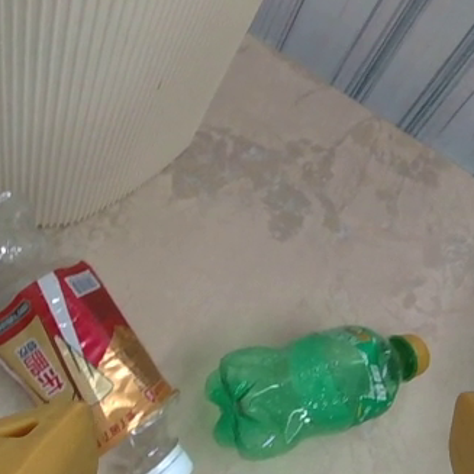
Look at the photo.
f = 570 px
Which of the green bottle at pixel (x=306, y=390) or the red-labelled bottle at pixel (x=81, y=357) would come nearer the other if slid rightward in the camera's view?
The red-labelled bottle
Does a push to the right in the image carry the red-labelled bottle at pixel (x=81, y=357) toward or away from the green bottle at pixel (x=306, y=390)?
Toward
